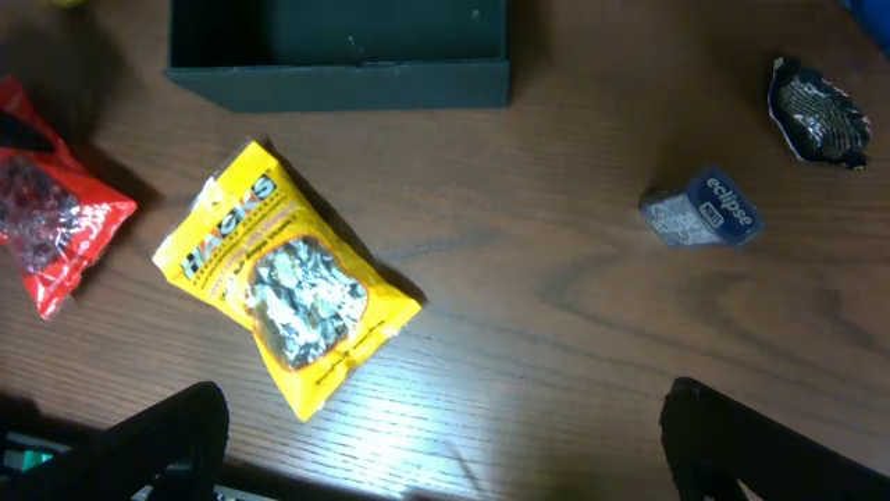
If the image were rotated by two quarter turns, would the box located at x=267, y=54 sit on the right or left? right
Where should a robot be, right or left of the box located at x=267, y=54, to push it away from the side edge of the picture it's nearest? left
